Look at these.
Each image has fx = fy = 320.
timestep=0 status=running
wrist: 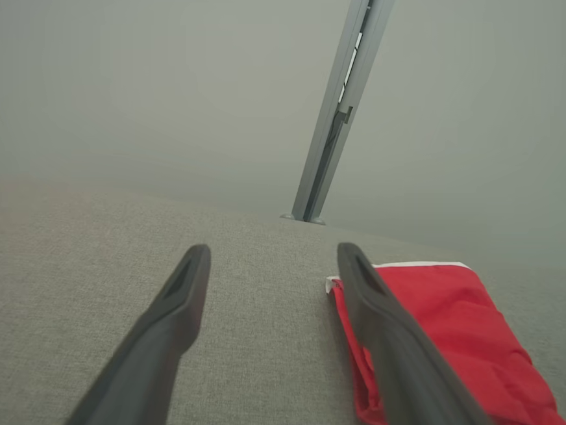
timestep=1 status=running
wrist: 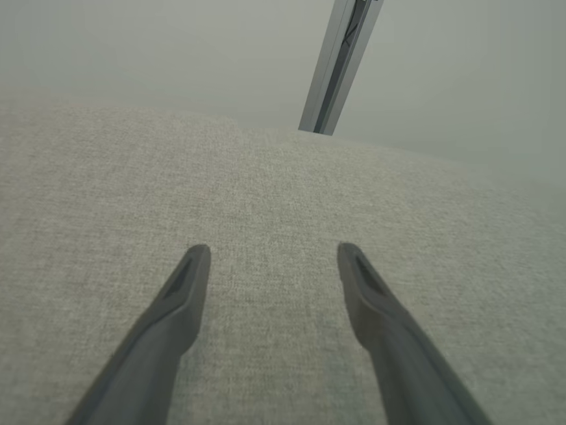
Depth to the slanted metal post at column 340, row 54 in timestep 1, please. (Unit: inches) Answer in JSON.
{"answer_in": 21.3}

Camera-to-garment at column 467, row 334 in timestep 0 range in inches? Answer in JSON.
{"answer_in": 8.9}

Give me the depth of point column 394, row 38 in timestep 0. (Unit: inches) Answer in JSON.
{"answer_in": 24.0}

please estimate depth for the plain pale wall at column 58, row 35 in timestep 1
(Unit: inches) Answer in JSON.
{"answer_in": 18.5}

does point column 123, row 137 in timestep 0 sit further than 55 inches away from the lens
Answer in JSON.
{"answer": false}

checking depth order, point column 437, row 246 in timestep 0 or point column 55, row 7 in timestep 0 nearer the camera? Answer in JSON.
{"answer": "point column 55, row 7 in timestep 0"}

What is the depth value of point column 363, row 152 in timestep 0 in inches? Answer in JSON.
{"answer_in": 27.7}

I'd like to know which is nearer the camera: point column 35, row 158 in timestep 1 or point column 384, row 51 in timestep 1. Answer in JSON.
{"answer": "point column 35, row 158 in timestep 1"}

